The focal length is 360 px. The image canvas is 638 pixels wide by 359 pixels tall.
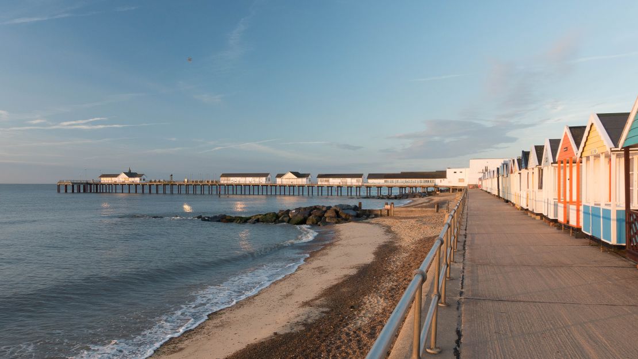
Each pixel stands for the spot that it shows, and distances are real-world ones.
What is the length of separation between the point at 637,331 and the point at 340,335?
4.52 m

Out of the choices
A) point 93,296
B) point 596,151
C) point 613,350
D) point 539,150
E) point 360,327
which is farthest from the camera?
point 539,150

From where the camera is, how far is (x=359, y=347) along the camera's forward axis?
638cm

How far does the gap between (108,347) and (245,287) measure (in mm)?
4898

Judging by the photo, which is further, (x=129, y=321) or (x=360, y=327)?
(x=129, y=321)

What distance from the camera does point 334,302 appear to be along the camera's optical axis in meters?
9.52

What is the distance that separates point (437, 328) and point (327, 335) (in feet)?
11.7

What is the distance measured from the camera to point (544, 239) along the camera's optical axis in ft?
34.4

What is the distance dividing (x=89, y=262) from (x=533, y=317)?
19807 mm

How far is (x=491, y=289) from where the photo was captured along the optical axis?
18.5 feet

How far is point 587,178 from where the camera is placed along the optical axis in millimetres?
9906

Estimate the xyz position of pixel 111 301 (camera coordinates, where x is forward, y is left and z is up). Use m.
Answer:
(11.62, 6.65, -3.91)

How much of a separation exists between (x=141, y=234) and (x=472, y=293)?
2788 cm

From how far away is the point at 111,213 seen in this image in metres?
47.4

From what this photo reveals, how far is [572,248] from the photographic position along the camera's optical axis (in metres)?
9.02

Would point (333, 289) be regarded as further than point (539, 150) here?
No

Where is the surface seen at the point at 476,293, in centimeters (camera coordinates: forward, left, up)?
(545, -237, -171)

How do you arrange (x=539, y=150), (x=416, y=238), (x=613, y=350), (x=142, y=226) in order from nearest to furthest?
(x=613, y=350) → (x=539, y=150) → (x=416, y=238) → (x=142, y=226)

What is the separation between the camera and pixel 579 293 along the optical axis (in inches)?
212

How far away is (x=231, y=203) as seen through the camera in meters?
74.8

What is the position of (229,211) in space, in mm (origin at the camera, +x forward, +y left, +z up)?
(51719, 12768, -4598)

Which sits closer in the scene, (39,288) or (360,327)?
(360,327)

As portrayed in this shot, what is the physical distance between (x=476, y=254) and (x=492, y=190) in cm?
3979
